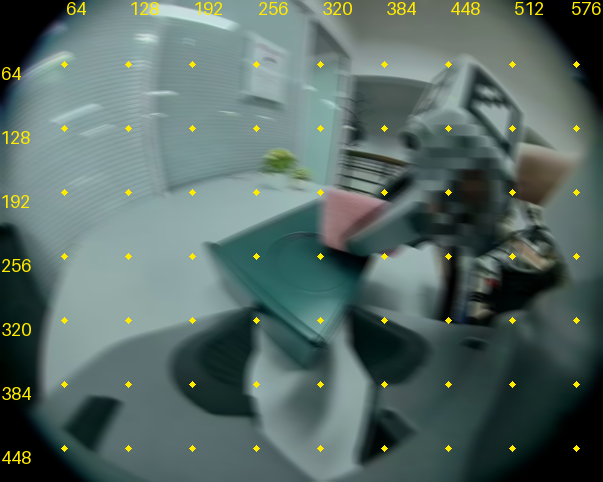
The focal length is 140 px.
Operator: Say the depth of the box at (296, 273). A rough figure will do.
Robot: Approximately 5in.
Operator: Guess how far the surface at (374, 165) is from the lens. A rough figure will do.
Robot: 81in or so.
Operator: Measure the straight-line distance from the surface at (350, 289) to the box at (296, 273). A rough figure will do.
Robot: Approximately 2in.
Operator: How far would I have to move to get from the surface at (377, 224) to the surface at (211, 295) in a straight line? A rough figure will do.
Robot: The distance is about 8in.
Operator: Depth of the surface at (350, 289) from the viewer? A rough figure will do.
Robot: Roughly 4in.
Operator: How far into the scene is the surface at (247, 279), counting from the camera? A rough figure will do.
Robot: 4in or so.
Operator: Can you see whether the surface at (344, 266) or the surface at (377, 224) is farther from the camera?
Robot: The surface at (344, 266) is more distant.
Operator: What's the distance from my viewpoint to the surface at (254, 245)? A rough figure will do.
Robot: That's 6in.
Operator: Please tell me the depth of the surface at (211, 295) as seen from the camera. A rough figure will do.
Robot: Looks like 6in.
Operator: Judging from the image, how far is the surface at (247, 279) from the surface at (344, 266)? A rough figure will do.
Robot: ~3in
